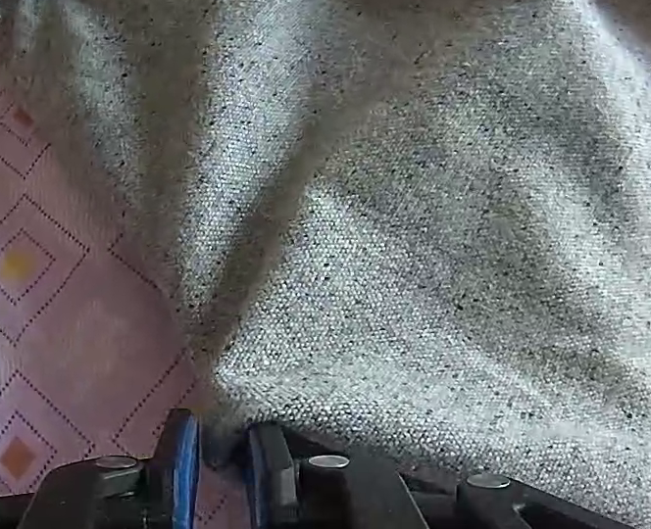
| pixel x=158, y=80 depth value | 9.0 inches |
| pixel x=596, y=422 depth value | 6.2 inches |
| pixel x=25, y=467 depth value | 7.9 inches |
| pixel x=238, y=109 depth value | 8.5 inches |
